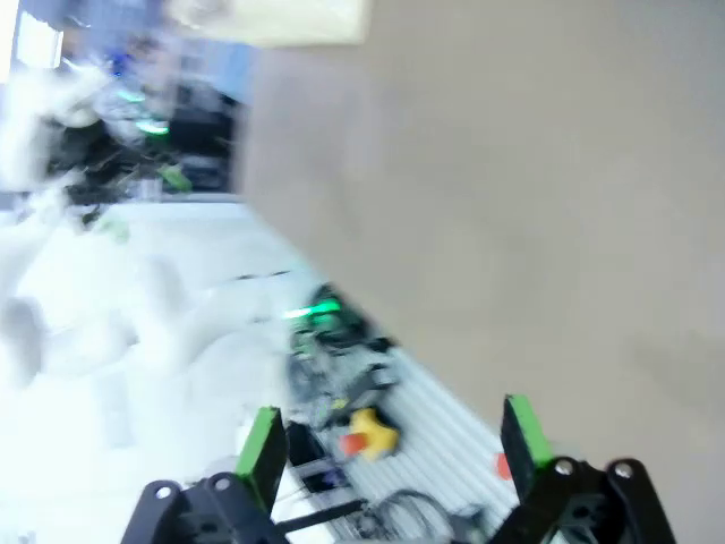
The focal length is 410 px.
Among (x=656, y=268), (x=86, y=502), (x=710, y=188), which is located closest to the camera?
(x=710, y=188)

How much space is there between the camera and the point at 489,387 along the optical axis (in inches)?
16.41

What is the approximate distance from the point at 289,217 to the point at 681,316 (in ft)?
2.073

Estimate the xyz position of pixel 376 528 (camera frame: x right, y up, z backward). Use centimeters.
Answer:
(3.0, -55.9, -81.2)

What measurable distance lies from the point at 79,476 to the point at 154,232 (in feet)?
3.899

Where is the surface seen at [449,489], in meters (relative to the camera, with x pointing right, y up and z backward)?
(0.149, -0.360, -0.639)

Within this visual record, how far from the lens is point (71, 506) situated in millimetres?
1322

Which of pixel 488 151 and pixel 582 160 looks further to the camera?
pixel 488 151

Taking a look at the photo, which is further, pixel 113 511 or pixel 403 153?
pixel 113 511

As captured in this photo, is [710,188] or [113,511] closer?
[710,188]

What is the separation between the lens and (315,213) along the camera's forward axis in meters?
0.657

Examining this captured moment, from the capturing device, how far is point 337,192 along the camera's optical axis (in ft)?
1.981

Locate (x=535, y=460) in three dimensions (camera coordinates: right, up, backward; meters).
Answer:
(0.047, -0.049, -0.098)

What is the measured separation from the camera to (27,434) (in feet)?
4.330

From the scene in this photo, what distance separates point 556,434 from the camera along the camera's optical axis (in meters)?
0.352

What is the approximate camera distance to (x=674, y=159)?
0.241 meters

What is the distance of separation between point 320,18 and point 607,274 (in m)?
0.457

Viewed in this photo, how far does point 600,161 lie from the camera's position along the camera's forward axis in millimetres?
293

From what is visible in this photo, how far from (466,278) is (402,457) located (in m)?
0.456

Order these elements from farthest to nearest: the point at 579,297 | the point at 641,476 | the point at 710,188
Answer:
the point at 579,297, the point at 710,188, the point at 641,476

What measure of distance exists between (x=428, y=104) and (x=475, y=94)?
0.067 metres

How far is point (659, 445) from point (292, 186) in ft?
2.168

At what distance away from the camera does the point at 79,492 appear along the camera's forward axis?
1.378 metres
